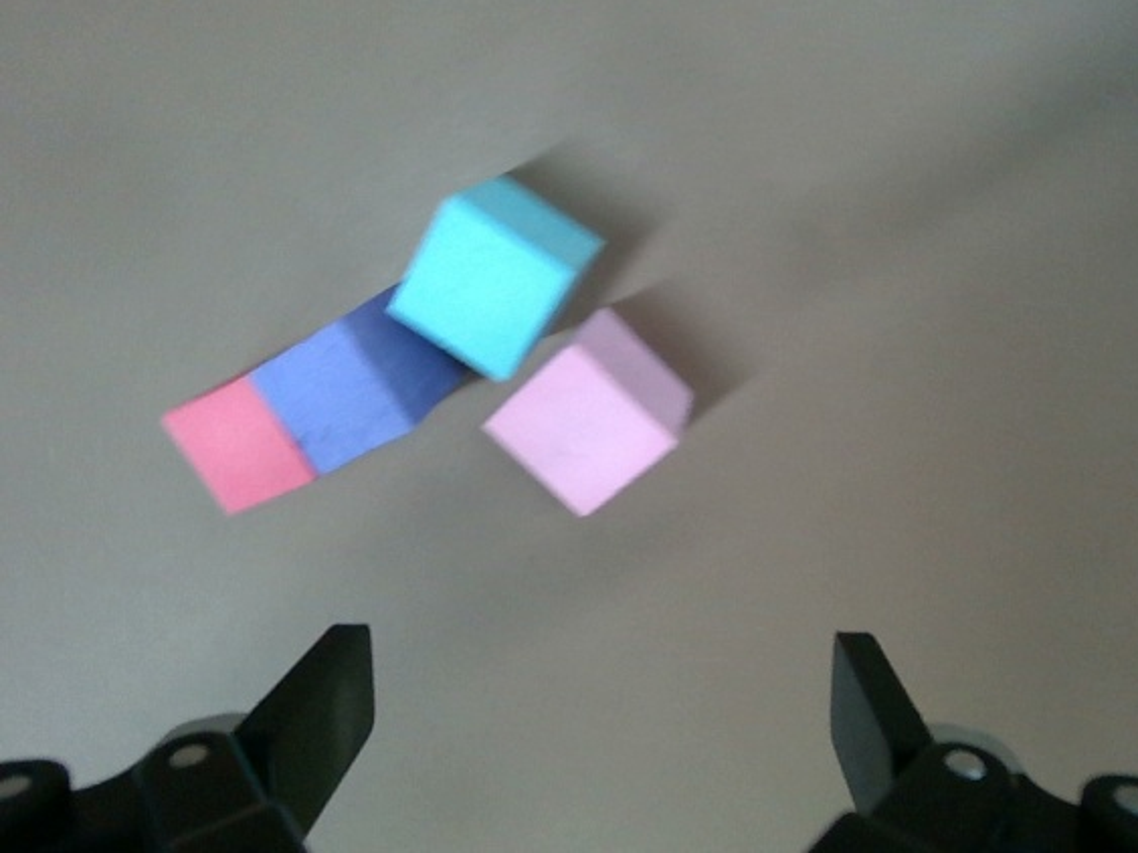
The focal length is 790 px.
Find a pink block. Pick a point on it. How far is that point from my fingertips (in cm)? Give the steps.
Where the fingertips would meet: pixel (604, 672), depth ≈ 16.4 cm
Pink block: pixel (589, 415), depth ≈ 34.2 cm
Forward = object depth - fingertip depth = 34.2 - 16.4 = 17.8 cm
Right of the fingertips ≈ -1.8 cm
Down from the fingertips ≈ -4.5 cm
Distance = √(forward² + right² + down²) = √(17.8² + (-1.8)² + (-4.5)²) = 18.4 cm
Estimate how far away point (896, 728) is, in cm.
11.6
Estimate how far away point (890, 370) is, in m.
0.374
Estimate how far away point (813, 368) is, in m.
0.380
